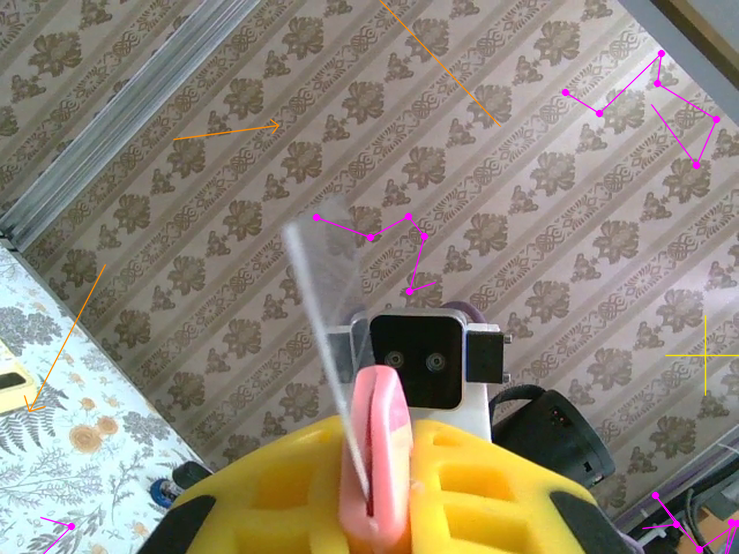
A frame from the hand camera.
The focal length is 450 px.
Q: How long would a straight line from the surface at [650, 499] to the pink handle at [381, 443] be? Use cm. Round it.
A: ~82 centimeters
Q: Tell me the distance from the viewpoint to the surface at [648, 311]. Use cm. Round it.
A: ~68 centimeters
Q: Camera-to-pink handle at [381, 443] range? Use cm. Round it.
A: ~6 centimeters
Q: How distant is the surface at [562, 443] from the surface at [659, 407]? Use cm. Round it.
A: ~56 centimeters
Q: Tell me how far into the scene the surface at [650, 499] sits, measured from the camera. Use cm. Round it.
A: ~68 centimeters
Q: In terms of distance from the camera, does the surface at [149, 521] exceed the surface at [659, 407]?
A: no
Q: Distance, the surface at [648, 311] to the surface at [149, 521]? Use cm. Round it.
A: ~75 centimeters
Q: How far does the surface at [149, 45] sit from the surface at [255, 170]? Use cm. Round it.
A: ~24 centimeters
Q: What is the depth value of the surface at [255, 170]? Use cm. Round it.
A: ~73 centimeters
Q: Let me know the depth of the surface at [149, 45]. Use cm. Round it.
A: ~69 centimeters
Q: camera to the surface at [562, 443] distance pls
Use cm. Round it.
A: ~24 centimeters
